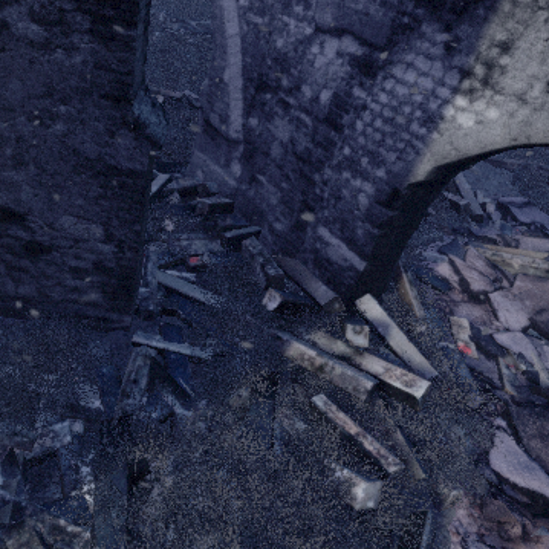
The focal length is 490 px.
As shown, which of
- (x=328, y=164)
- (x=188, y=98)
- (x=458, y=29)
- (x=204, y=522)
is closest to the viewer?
(x=204, y=522)

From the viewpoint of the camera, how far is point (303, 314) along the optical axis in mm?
5594

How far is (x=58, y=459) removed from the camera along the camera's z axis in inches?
144

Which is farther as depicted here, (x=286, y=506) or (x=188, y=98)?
(x=188, y=98)

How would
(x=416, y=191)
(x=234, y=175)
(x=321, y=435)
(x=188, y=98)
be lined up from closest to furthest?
(x=321, y=435)
(x=416, y=191)
(x=234, y=175)
(x=188, y=98)

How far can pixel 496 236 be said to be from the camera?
28.9ft

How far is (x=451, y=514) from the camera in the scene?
14.9 ft

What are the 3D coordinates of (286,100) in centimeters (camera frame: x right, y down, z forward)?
(12, -202, 560)

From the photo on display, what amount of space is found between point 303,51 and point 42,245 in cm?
333

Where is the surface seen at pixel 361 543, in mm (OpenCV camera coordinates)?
(612, 1969, 3810)

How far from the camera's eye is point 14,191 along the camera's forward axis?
3.75 meters

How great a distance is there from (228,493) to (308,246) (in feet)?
9.81

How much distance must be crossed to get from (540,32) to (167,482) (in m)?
4.18

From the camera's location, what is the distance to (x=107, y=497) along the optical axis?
347 centimetres

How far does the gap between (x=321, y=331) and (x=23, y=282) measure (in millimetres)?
3019

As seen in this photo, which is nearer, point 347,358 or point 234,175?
point 347,358

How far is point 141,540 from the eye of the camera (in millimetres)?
3423

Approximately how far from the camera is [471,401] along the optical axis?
5.31 metres

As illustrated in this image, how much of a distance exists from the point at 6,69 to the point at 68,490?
3.05 meters

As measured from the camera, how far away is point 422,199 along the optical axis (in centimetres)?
514

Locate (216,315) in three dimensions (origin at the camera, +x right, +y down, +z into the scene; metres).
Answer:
(-0.66, 0.44, 5.30)

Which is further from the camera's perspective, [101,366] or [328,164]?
[328,164]

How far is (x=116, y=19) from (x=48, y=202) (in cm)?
159
